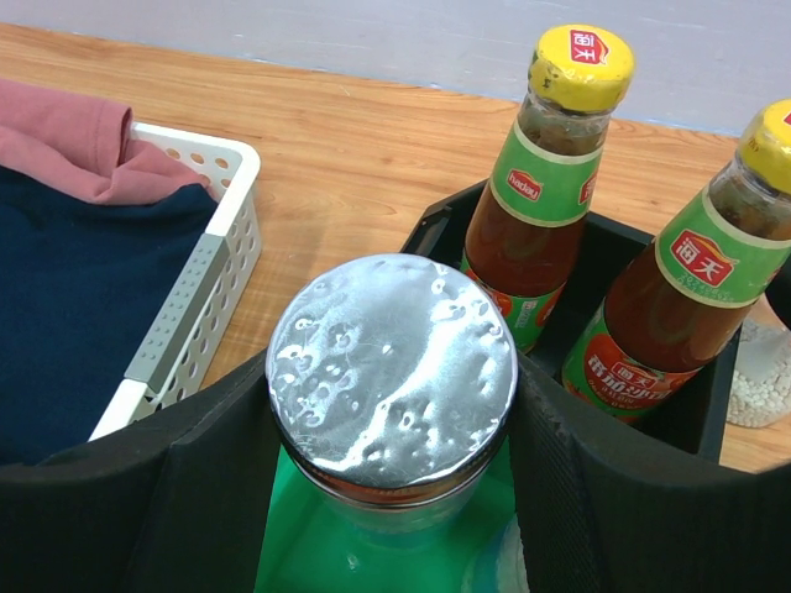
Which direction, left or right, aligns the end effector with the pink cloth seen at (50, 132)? left
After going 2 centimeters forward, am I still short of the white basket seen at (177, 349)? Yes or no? yes
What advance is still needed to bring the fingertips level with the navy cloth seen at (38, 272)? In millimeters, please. roughly 103 millimeters
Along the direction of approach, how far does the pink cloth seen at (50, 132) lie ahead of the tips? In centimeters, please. roughly 17.4 centimeters
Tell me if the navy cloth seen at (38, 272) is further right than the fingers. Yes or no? no
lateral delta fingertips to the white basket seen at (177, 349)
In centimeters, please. 10.0 centimeters left
